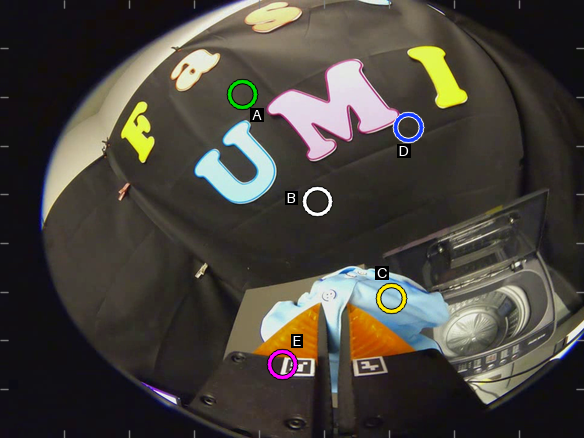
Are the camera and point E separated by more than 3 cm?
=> Yes
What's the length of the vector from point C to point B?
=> Somewhere around 68 cm.
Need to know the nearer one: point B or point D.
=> That would be point D.
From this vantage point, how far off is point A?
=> I'd estimate 54 cm.
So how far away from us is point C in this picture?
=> Approximately 12 cm.
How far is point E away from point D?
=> Best guess: 73 cm.
